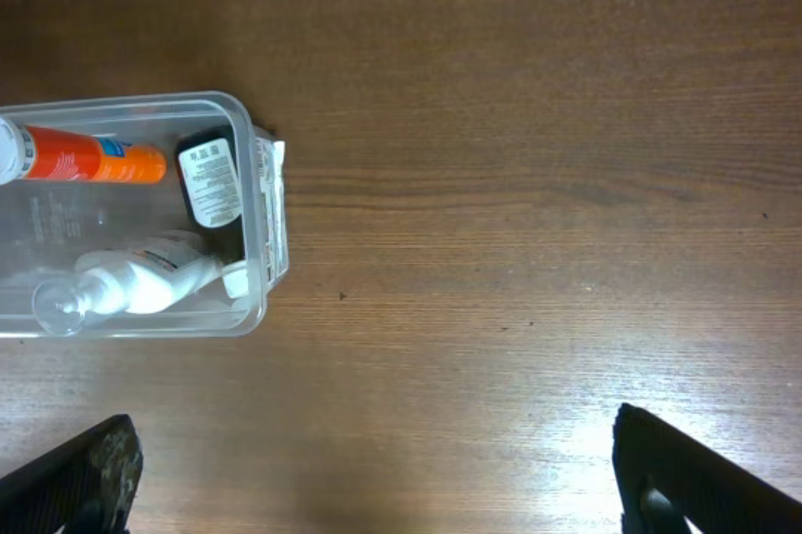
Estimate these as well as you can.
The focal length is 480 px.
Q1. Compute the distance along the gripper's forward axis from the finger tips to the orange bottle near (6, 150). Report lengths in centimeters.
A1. approximately 15.3cm

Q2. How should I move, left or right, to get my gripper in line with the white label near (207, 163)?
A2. left

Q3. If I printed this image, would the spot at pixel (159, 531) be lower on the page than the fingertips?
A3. yes

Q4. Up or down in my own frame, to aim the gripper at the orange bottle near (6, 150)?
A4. up

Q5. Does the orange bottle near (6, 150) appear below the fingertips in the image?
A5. no

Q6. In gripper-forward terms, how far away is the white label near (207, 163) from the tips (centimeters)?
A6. approximately 24.0cm

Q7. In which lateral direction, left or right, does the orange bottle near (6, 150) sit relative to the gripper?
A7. left

